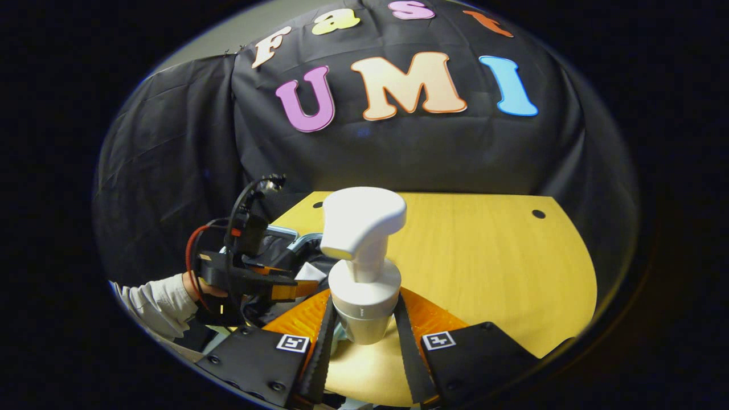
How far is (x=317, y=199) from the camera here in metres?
0.823

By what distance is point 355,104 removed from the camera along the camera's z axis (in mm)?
596

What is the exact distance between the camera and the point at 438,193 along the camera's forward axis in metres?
0.709

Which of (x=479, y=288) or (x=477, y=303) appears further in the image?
(x=479, y=288)

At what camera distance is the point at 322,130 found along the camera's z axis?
69.7 centimetres

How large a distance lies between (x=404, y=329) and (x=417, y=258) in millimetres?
371

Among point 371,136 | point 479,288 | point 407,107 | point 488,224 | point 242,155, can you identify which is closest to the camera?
point 479,288

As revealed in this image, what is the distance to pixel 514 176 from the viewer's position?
1.784 feet

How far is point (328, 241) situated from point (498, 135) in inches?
29.12

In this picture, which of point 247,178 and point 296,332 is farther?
point 247,178

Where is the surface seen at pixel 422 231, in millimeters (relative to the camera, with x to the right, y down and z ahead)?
(176, 73, 521)

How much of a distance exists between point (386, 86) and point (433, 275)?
708mm

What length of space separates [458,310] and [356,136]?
72.1 cm

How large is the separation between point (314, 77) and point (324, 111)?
195 mm

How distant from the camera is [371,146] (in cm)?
68.5

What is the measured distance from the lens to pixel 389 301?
96mm

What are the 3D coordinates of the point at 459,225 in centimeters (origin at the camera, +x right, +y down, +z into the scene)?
(29.5, 5.6, 50.8)

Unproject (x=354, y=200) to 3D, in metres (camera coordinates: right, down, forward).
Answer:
(-0.004, -0.005, 0.084)

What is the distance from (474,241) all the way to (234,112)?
1335 millimetres

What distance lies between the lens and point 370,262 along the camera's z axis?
8.5 cm

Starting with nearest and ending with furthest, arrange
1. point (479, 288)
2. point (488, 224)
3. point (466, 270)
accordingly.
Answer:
point (479, 288), point (466, 270), point (488, 224)

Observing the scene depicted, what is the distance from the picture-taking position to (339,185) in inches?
33.02

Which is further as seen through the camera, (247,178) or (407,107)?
(247,178)
